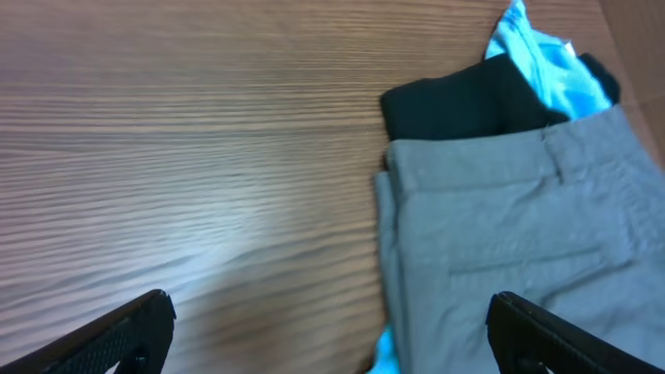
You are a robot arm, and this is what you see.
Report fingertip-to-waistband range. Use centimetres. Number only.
24.6

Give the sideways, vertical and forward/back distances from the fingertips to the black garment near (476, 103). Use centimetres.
13.1 to the right, 1.3 up, 23.5 forward

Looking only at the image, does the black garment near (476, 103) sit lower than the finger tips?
no

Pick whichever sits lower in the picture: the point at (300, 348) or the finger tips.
the point at (300, 348)

